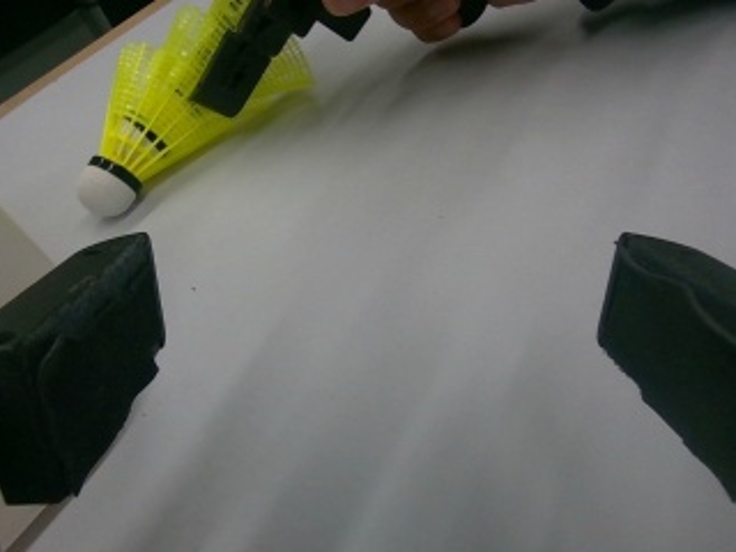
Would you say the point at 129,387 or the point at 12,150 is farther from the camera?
the point at 12,150

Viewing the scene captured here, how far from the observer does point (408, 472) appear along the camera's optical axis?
13.8 cm

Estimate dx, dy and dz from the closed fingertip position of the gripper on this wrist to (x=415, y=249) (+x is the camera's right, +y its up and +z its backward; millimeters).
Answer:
(13, 12, -80)

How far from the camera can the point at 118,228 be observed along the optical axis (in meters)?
0.245

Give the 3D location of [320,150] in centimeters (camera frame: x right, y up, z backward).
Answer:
(-2.4, 6.3, -24.9)

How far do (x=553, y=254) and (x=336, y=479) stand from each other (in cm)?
10.4

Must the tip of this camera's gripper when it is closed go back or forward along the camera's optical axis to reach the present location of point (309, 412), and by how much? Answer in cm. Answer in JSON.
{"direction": "forward", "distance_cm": 4.4}

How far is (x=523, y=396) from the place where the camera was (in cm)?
14.5

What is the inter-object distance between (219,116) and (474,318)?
18.2cm

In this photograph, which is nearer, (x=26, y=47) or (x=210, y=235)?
(x=210, y=235)

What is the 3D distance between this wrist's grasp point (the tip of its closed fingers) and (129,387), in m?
0.057

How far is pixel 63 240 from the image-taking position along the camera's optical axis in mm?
248

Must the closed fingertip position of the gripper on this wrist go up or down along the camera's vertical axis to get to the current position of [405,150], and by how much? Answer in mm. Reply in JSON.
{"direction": "up", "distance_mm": 60}

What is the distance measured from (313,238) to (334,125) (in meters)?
0.084

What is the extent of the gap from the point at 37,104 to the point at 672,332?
455 millimetres

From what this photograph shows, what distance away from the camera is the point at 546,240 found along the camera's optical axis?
18.1 cm

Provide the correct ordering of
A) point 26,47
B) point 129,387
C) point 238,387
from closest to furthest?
1. point 129,387
2. point 238,387
3. point 26,47

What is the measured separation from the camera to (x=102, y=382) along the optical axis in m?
0.075

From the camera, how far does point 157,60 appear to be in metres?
0.246

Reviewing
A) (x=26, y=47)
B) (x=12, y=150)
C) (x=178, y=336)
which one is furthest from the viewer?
(x=26, y=47)

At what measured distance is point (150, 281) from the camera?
0.090 m

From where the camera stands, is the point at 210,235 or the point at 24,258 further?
the point at 210,235

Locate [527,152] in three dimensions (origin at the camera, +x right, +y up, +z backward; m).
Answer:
(0.067, 0.052, -0.214)

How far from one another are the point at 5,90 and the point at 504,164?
179.7cm

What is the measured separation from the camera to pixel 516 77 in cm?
25.5

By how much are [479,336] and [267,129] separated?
0.177 meters

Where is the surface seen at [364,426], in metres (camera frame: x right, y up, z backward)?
(-0.001, -0.045, -0.149)
